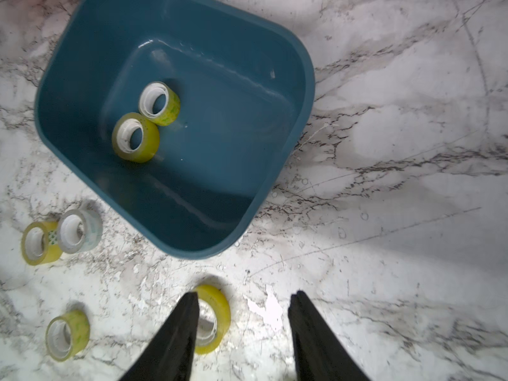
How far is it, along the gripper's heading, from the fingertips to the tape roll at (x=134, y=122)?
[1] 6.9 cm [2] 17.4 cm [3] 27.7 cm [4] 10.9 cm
[2]
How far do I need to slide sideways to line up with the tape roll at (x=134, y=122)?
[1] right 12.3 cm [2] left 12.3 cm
[2]
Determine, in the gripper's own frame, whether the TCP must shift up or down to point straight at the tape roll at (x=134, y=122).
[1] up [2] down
[1]
